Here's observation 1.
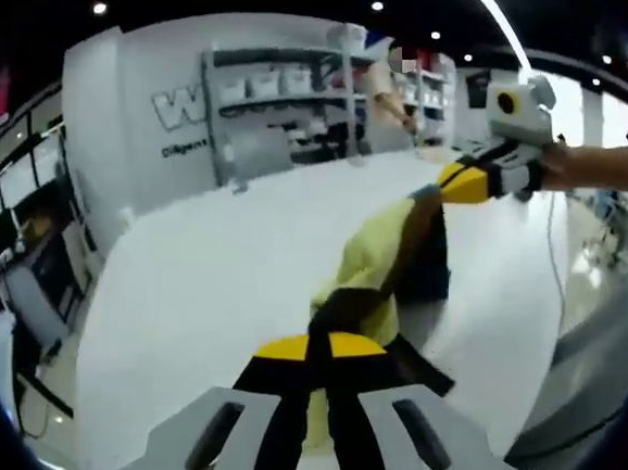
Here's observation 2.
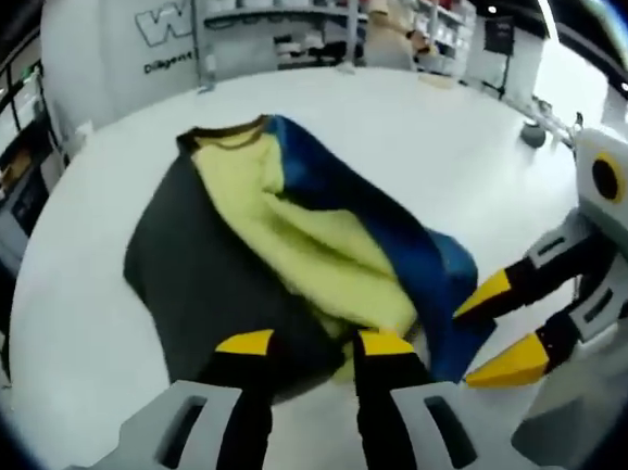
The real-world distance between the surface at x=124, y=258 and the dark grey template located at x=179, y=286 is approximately 0.093 m.
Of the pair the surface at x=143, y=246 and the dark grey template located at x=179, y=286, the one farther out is the surface at x=143, y=246.
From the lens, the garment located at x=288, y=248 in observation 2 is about 0.164 m away.
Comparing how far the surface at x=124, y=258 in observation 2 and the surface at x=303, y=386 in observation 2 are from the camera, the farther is the surface at x=124, y=258 in observation 2.
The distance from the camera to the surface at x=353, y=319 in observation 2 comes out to 0.117 m.
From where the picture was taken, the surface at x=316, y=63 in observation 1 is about 2.538 m away.
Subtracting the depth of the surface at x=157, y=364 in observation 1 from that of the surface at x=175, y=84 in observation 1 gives 1.548 m.
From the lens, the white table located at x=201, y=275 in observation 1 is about 0.434 m away.
